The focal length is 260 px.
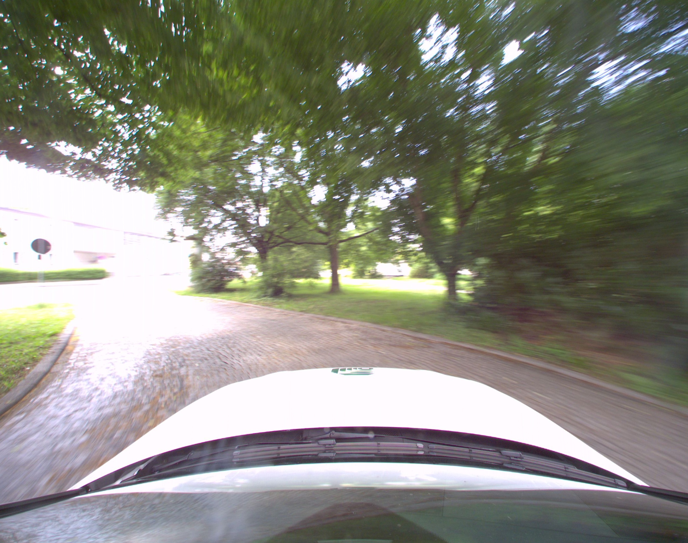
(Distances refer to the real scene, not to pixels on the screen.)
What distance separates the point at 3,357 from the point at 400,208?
29.6 feet

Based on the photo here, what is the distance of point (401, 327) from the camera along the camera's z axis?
6390mm

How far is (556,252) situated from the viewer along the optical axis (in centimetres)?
475

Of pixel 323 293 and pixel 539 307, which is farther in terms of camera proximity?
pixel 323 293

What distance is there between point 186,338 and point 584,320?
7830 mm

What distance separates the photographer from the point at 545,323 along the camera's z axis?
4794 millimetres

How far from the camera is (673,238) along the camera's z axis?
342cm

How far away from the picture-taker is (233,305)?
436 inches

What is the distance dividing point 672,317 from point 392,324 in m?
4.56

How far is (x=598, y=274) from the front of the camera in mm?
3980

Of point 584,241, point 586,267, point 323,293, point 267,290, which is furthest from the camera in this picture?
point 323,293

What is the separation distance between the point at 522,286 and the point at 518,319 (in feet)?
3.19

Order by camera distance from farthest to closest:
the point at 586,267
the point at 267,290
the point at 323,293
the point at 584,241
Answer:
the point at 323,293 > the point at 267,290 > the point at 584,241 > the point at 586,267

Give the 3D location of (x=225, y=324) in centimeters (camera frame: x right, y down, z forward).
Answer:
(-346, 151, 723)

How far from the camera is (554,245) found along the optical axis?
16.0 ft

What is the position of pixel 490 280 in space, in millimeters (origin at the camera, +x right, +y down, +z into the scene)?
(3041, 227, 5513)

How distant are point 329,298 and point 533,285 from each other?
8.79m

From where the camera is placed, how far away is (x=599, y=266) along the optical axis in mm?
4264

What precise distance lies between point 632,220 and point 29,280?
42177mm

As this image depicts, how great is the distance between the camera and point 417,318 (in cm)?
721

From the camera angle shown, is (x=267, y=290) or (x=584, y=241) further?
(x=267, y=290)

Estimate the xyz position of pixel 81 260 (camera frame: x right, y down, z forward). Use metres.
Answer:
(-42.10, -1.44, 40.59)

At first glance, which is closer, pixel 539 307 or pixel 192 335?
pixel 539 307
